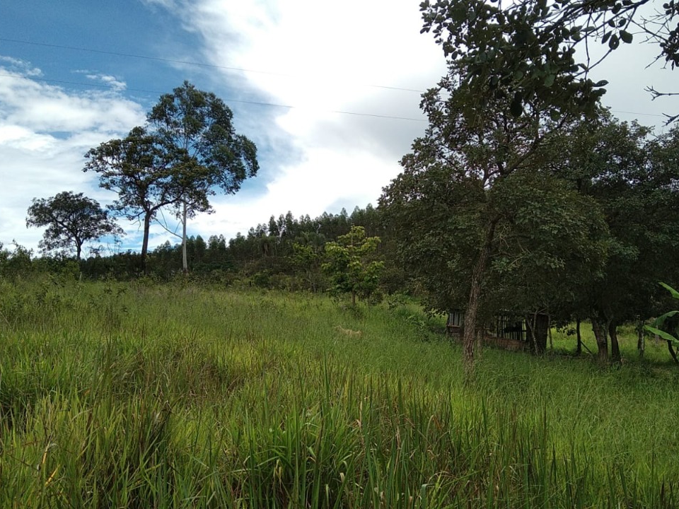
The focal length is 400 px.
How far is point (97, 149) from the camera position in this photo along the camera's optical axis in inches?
946

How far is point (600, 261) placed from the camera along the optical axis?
7.14 metres

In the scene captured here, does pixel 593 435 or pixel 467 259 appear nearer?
pixel 593 435

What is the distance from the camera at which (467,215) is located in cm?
621

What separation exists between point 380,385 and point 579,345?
589 inches

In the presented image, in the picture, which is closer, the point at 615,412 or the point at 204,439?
the point at 204,439

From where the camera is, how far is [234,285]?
615 inches

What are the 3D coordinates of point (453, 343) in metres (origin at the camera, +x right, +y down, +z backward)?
(3.04, 2.36, -10.34)

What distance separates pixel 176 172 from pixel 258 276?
7695 mm

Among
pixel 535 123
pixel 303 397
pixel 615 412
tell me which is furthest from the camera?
pixel 535 123

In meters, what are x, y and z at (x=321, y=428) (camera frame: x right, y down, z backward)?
(-0.07, 0.74, -1.71)

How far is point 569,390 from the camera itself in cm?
526

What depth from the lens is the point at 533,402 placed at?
372cm

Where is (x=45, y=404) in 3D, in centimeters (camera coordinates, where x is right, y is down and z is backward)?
(-155, 79, -222)

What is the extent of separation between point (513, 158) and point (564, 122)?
35.4 inches

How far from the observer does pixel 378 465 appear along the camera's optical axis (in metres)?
1.46

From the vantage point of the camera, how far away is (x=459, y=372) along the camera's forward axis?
17.7 ft

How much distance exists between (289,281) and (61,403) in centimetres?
2269

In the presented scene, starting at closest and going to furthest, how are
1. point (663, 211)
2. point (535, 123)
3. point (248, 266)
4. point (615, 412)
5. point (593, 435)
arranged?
point (593, 435) → point (615, 412) → point (535, 123) → point (663, 211) → point (248, 266)

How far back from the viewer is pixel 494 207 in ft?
20.7

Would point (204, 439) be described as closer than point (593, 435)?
Yes

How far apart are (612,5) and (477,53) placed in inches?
28.7

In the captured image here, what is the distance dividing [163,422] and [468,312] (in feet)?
18.0
